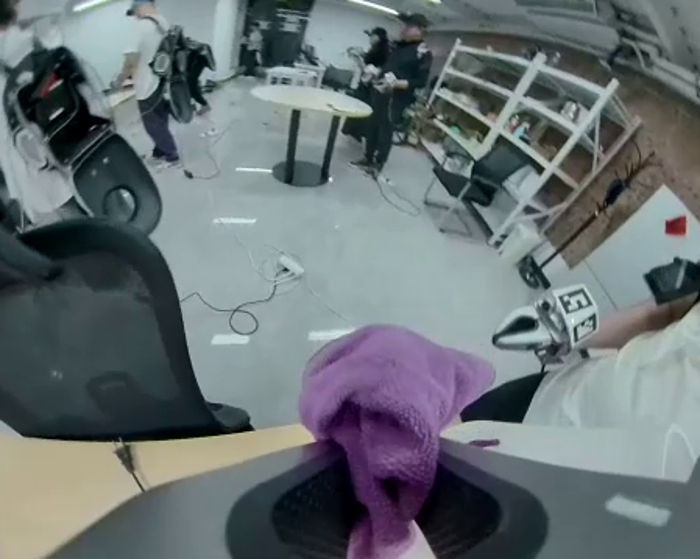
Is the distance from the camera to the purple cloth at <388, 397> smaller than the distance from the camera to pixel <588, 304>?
Yes.

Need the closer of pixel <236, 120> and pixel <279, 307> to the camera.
It looks like pixel <279, 307> is nearer.

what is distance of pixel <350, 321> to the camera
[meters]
It's about 1.33 metres away.

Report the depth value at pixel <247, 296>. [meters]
The camera is 1.30 metres from pixel <247, 296>.

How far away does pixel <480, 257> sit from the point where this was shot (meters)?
It's roughly 2.11 metres from the lens.

